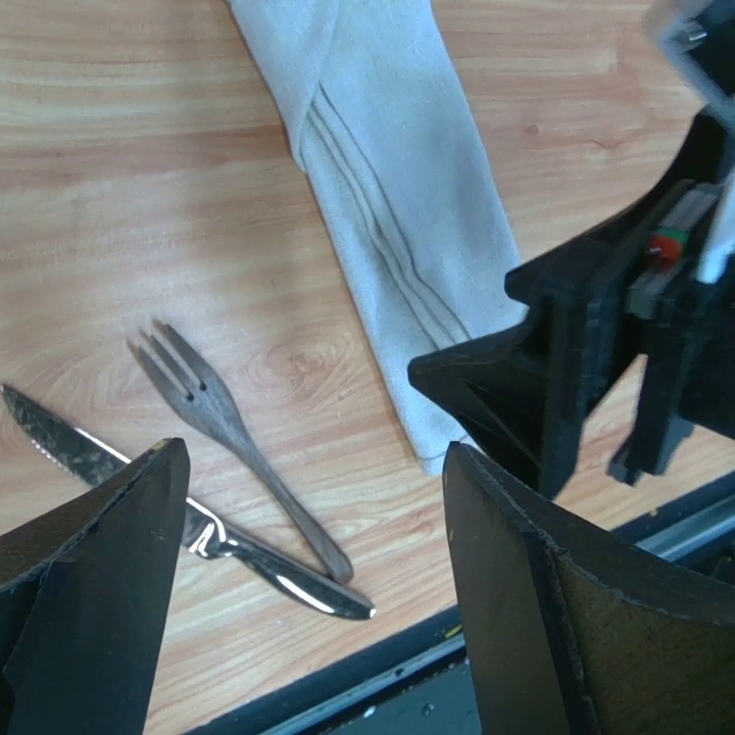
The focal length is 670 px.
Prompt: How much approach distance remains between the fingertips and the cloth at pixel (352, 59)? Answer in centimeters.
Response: Looks like 20.5 cm.

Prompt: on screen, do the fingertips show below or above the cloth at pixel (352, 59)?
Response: The fingertips appear below the cloth at pixel (352, 59) in the photo.

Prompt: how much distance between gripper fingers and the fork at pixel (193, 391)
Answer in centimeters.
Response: The fork at pixel (193, 391) is 14.8 cm away.

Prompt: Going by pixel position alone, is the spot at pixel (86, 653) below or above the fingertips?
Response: The spot at pixel (86, 653) appears below the fingertips in the frame.

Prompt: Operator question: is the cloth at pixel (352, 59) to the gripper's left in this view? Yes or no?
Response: No

